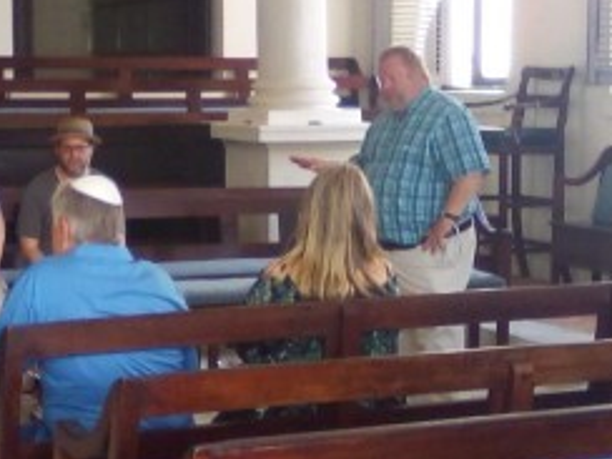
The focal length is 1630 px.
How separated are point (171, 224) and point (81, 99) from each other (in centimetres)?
110

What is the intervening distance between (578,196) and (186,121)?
2.33 meters

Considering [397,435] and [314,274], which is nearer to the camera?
[397,435]

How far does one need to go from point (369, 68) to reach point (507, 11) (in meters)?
1.44

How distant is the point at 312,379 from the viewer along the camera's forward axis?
9.57 ft

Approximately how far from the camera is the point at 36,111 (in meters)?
10.1

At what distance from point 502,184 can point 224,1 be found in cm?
296

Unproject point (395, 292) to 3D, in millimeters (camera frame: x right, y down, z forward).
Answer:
(221, 156, 4085)

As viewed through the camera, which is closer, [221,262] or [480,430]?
[480,430]

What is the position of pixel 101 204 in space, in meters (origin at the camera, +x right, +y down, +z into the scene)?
(-0.48, -0.06, 3.80)

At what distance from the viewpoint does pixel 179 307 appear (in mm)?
3858

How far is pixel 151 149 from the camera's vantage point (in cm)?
950

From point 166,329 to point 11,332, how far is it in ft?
1.14

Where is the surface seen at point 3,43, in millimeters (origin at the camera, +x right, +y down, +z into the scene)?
(-2082, -1279, 11127)

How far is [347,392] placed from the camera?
2.95 m

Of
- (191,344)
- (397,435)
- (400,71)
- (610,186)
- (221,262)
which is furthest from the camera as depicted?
(610,186)

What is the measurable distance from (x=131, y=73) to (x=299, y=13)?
2572 millimetres

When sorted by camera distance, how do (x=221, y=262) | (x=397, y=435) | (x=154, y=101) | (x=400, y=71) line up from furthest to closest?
1. (x=154, y=101)
2. (x=221, y=262)
3. (x=400, y=71)
4. (x=397, y=435)

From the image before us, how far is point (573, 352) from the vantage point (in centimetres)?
317

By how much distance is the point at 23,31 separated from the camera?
1160 centimetres

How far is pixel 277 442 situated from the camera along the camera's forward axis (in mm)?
2433

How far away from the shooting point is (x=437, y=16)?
11.4 m

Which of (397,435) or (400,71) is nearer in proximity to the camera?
(397,435)
